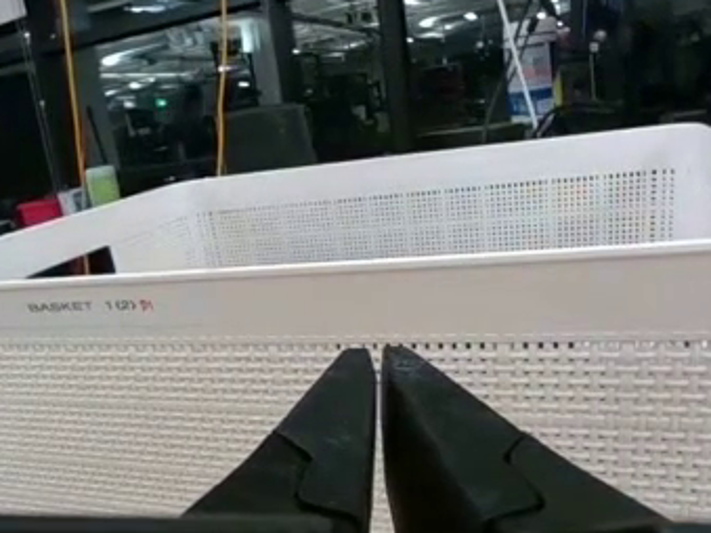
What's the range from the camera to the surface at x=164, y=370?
22.7cm
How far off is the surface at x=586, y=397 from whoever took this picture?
19.4cm
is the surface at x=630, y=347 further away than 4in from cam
Yes
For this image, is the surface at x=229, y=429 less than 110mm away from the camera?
No
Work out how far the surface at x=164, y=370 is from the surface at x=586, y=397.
13.3cm
